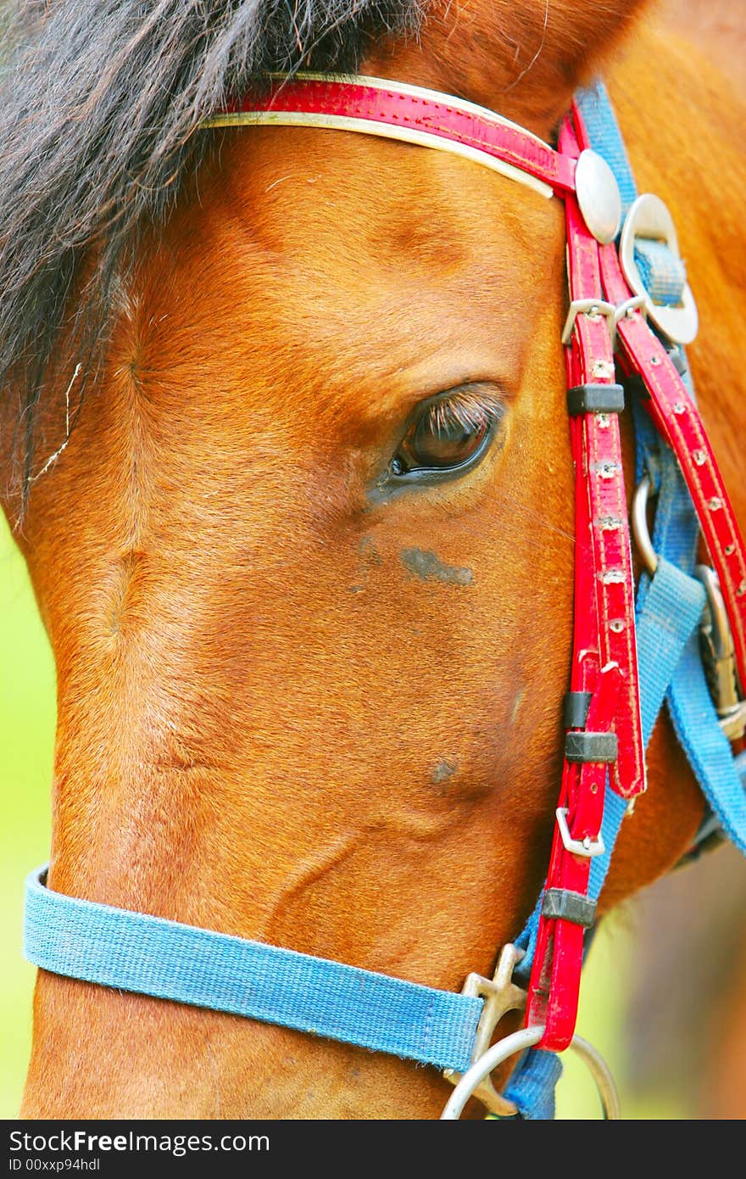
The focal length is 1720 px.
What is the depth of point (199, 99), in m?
0.603
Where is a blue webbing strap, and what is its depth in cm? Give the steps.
Position in the image: (247, 979)
Opposite edges: (27, 922), (473, 1039)
Size in the image = sqrt((473 - 27)^2 + (1039 - 922)^2) = 461 px
Actual size ≈ 15.8 cm
Distance from the camera = focal length * actual size / size in the image = 1720 * 15.8 / 461 = 59.0 cm
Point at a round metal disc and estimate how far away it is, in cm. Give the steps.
Position in the image: (598, 196)
Opposite edges: (587, 148), (607, 242)
Size in the image = sqrt((607 - 587)^2 + (242 - 148)^2) = 96 px
Actual size ≈ 3.7 cm
Distance from the camera = focal length * actual size / size in the image = 1720 * 3.7 / 96 = 66.3 cm
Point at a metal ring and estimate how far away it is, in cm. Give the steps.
Position in the image: (529, 1042)
Opposite edges: (461, 1078), (609, 1070)
Size in the image = sqrt((609 - 461)^2 + (1078 - 1070)^2) = 148 px
Actual size ≈ 5.4 cm
Distance from the camera = focal length * actual size / size in the image = 1720 * 5.4 / 148 = 62.8 cm
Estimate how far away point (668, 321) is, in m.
0.680
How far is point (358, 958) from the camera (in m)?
0.610
